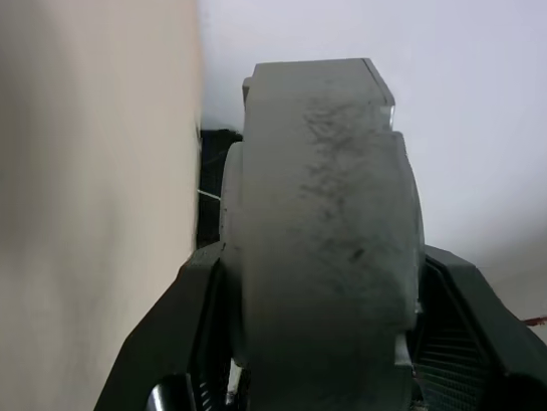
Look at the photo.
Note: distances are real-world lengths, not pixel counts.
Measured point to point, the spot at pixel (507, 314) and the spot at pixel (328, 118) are 50 millimeters apart.
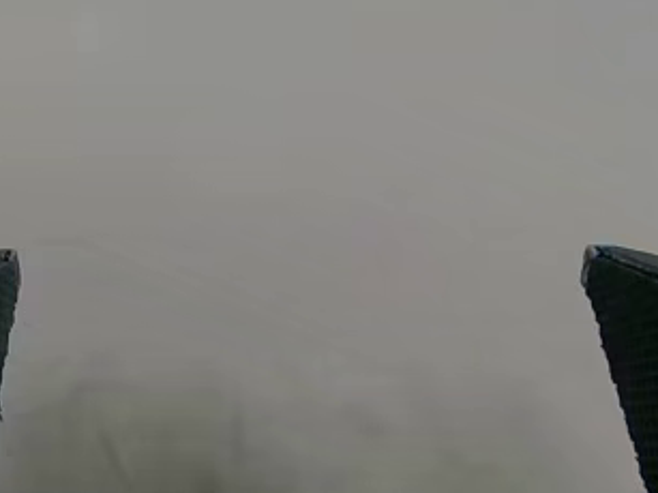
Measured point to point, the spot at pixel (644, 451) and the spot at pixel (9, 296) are 74 millimeters apart.
